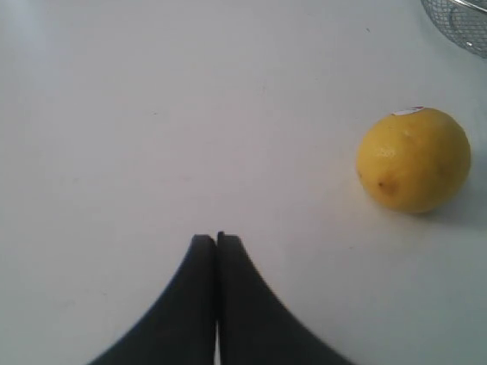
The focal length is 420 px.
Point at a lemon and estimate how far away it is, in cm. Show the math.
Location: (413, 157)
Edge pixels: (389, 115), (439, 204)
Size in pixels = sqrt((439 - 389)^2 + (204 - 115)^2) = 102 px
Physical size ≈ 5.3 cm
Distance from the camera = focal length * physical size / size in pixels = 420 * 5.3 / 102 = 21.8 cm
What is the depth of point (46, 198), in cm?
27.1
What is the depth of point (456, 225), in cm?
24.5
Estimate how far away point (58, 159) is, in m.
0.294
